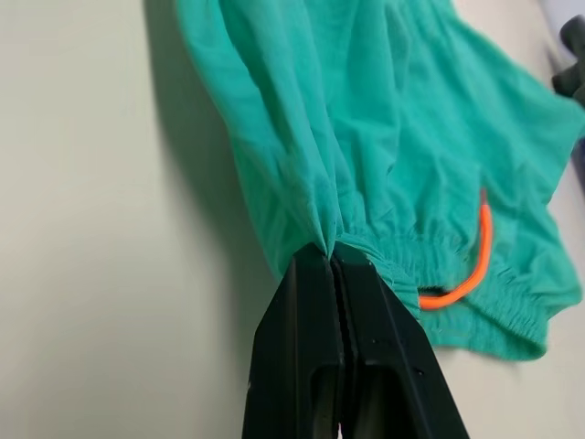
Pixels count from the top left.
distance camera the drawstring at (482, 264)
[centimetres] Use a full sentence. The distance from the camera to the drawstring at (482, 264) is 19.7 centimetres.
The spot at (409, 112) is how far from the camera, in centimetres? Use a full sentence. Relative to the camera, the spot at (409, 112) sits at a depth of 19.8 centimetres.
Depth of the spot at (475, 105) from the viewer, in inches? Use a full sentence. The estimated depth of the spot at (475, 105) from the camera is 9.9 inches.
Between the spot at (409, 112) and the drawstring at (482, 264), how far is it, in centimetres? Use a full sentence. A string stretched from the drawstring at (482, 264) to the spot at (409, 112) would measure 9.2 centimetres.
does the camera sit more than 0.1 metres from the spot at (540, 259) Yep.
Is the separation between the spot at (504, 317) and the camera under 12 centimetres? Nope.
